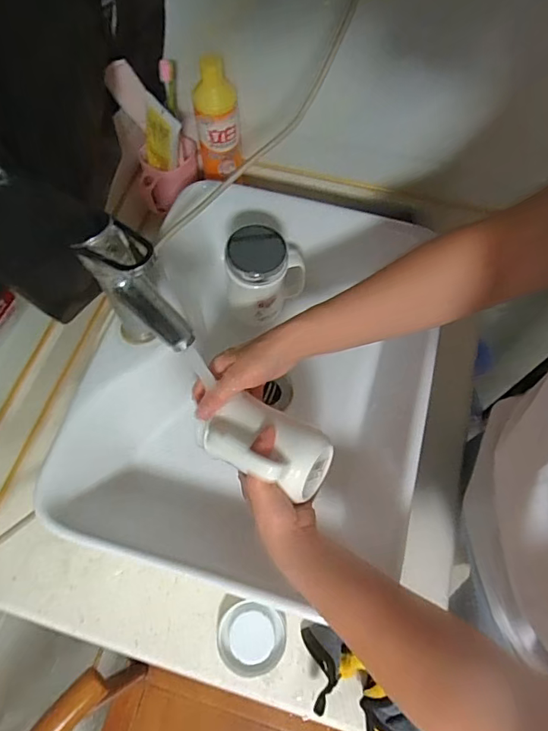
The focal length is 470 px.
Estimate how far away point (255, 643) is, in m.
0.521
